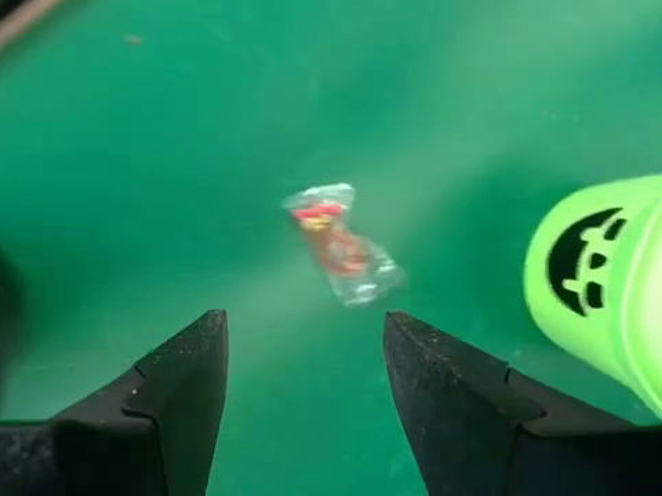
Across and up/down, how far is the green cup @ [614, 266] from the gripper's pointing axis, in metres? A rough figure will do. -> 0.15 metres to the right and 0.02 metres down
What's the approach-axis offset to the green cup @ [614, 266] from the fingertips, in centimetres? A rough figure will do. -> 9 centimetres
